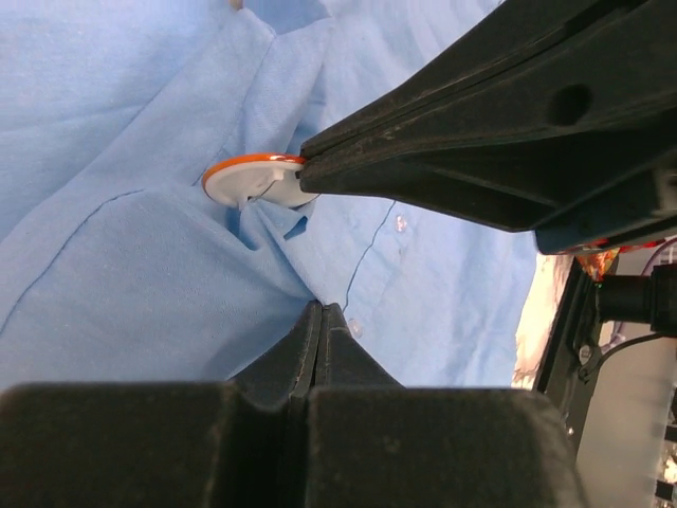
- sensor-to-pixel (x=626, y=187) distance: 10 cm
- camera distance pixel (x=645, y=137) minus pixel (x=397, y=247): -22 cm
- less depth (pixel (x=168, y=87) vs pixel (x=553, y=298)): pixel (x=168, y=87)
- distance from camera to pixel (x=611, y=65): 8 cm
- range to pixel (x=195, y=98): 17 cm
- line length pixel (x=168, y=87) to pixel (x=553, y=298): 47 cm
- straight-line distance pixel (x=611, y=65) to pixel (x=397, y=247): 23 cm
